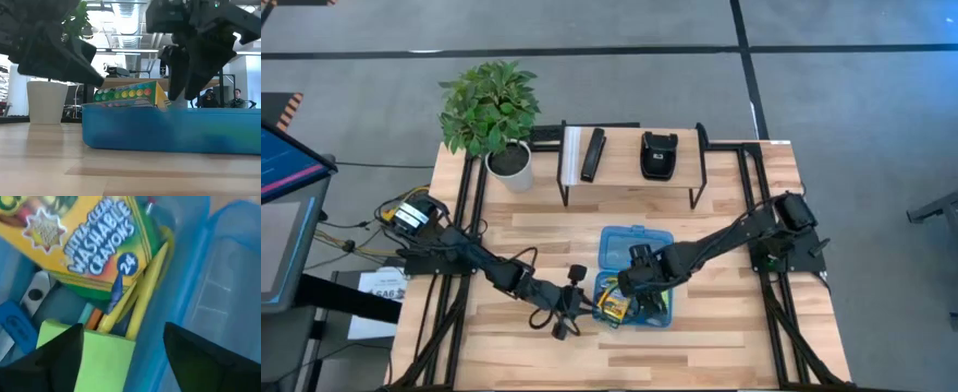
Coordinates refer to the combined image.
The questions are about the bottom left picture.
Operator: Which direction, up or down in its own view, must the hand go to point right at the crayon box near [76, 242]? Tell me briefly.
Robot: It has to go up to point at the crayon box near [76, 242].
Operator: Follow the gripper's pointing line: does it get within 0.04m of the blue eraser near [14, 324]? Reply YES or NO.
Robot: NO
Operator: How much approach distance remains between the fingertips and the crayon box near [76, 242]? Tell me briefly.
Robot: It's 0.016m.
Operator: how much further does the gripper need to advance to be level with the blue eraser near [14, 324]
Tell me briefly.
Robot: Roughly 0.031m ahead of the tips.
